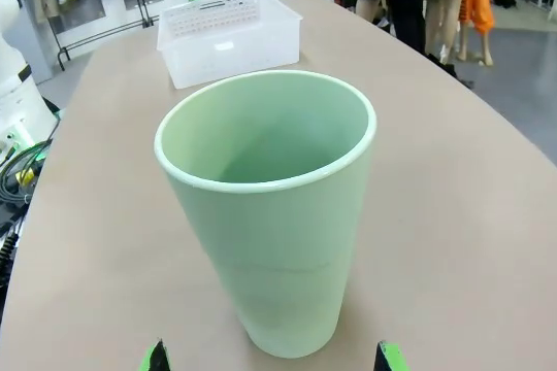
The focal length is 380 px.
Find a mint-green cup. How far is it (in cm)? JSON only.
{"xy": [262, 153], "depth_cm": 19.7}
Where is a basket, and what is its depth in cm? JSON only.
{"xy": [219, 37], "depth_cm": 46.4}
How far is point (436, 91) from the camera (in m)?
0.440
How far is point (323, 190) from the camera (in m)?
0.122
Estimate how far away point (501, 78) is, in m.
2.148
